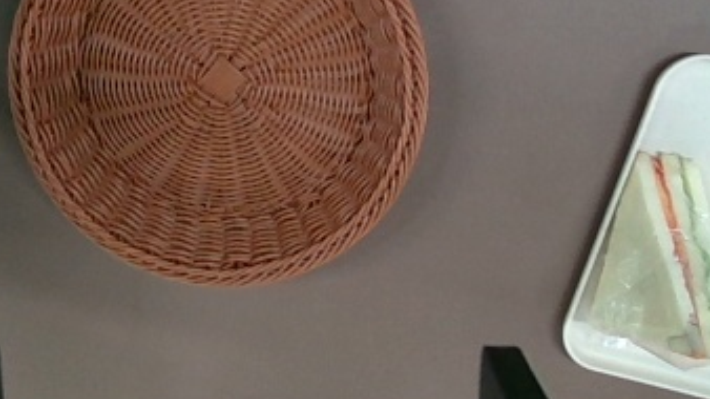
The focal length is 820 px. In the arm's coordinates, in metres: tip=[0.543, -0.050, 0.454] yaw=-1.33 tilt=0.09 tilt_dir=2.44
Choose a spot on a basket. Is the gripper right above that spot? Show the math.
Basket: pixel (221, 74)
Going straight down, the gripper lands at: (332, 36)
Offset right in the picture ≈ -0.082 m
Offset up in the picture ≈ -0.028 m
Picture right, in the arm's axes = (cos(yaw), sin(yaw)) = (cos(-1.33), sin(-1.33)) = (0.238, -0.971)
Picture up, in the arm's axes = (-sin(yaw), cos(yaw)) = (0.971, 0.238)
Move = offset right × picture right + offset up × picture up = -0.082 × (0.238, -0.971) + (-0.028) × (0.971, 0.238) = (-0.047, 0.073) m
Target = tip + move = (0.543, -0.050) + (-0.047, 0.073) = (0.496, 0.023) m
Distance to move = √((-0.047)² + 0.073²) = 0.087 m
Lined up (within 0.02 m)? 0.087 ≥ 0.02, so no
